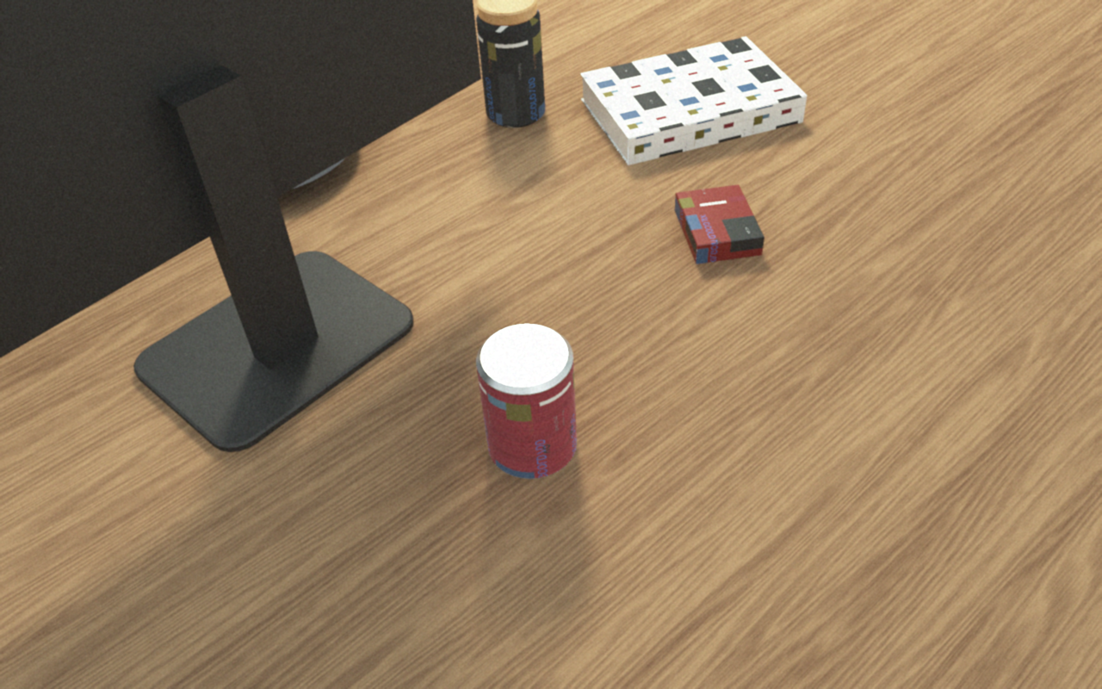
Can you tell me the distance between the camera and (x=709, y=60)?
3.905ft

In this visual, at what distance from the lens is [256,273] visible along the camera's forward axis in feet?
2.710

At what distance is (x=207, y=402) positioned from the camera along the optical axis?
2.843 feet

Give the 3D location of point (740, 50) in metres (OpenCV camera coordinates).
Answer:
(0.231, -0.357, 1.204)

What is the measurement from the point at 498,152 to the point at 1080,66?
2.358ft

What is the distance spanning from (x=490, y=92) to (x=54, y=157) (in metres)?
0.561

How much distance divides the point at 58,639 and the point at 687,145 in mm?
781

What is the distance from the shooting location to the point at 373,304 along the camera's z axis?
947 mm

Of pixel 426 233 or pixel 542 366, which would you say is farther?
pixel 426 233

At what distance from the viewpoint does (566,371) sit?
2.425 feet

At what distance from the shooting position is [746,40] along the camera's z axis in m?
1.221

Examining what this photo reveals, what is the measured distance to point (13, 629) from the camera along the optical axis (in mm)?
729

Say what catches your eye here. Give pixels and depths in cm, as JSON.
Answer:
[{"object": "can", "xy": [528, 400], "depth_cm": 73.1}, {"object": "monitor", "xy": [202, 158], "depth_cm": 73.6}]

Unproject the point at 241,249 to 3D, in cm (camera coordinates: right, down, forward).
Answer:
(-25.1, -7.7, 80.3)

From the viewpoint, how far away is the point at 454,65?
0.926 meters

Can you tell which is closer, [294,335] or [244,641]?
[244,641]

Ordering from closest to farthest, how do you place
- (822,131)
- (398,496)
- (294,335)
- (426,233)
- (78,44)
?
(78,44)
(398,496)
(294,335)
(426,233)
(822,131)

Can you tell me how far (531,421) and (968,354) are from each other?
410mm
